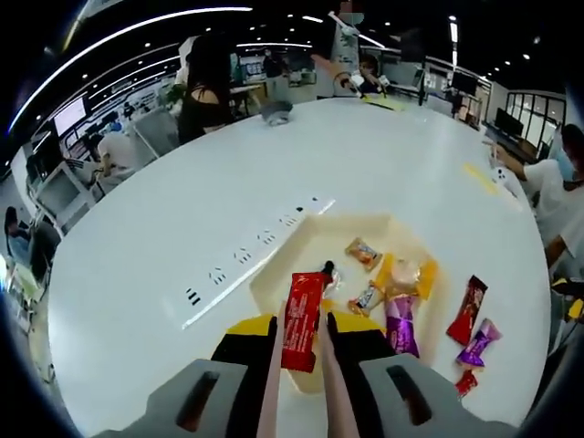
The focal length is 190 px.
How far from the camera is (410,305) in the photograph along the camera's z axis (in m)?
0.16

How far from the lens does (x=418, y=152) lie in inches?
17.63

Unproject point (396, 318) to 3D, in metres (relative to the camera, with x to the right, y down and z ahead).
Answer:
(0.095, 0.090, 0.153)

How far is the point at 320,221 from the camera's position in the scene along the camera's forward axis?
243 mm

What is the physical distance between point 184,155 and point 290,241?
51.3 centimetres

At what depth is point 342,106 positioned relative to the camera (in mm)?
836

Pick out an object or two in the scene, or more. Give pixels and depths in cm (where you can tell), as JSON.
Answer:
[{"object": "dark red bar", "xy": [467, 307]}, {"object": "pale yellow tray", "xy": [297, 251], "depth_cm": 22.4}, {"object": "yellow packet", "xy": [406, 273], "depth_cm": 18.2}, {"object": "small red sweet", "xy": [465, 381]}, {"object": "purple packet", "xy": [401, 319], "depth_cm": 15.0}, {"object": "orange-wrapped sweet", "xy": [365, 254], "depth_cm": 21.9}]

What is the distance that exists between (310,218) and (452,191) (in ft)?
1.12

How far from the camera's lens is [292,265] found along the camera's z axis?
0.22 m

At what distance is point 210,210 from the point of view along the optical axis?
1.019 feet

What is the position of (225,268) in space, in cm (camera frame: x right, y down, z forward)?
(-9.1, 5.6, 22.9)

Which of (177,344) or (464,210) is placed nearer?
(177,344)

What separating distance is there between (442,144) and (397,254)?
60.7cm

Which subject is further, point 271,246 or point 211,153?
point 211,153

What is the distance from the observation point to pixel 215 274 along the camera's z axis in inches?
8.82

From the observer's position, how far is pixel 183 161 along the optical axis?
18.67 inches

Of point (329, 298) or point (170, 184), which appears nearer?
point (329, 298)

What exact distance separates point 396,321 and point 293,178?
0.30 m
